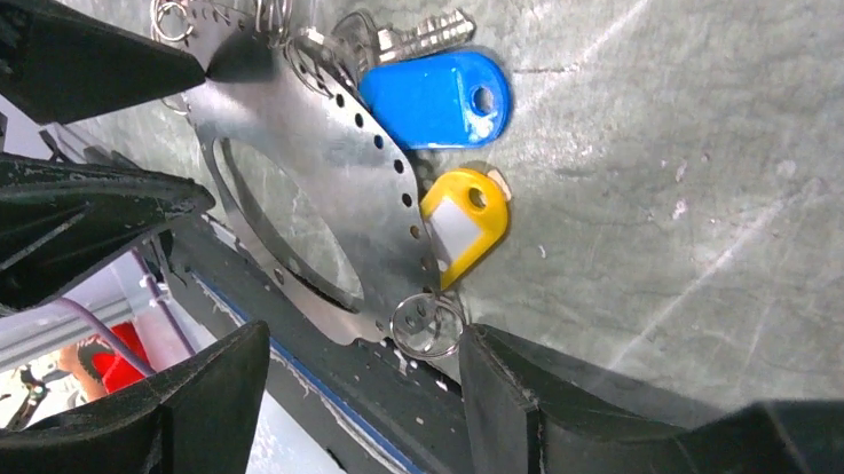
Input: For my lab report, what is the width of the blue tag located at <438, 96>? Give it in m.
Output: Approx. 0.022 metres
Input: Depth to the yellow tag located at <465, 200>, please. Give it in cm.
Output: Approx. 12.9 centimetres
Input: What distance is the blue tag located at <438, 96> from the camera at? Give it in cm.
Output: Approx. 12.1 centimetres
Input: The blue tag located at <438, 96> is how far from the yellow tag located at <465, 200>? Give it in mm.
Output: Approx. 27 millimetres
